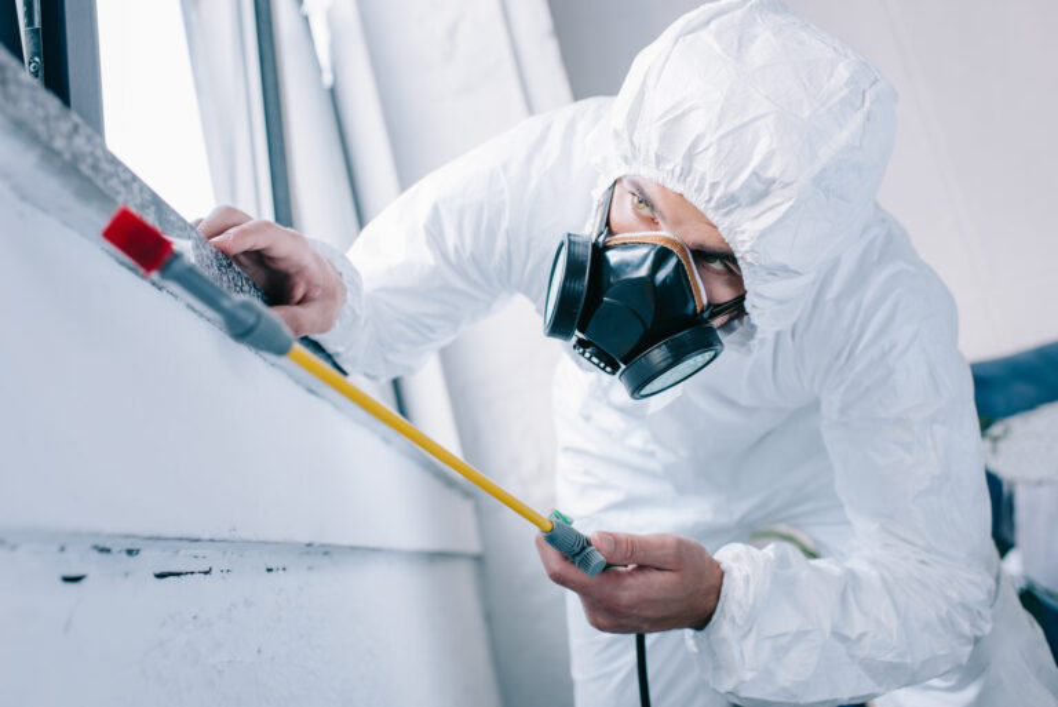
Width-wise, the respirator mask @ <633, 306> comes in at 18.2 centimetres.
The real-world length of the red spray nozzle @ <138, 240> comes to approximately 3.6 centimetres.
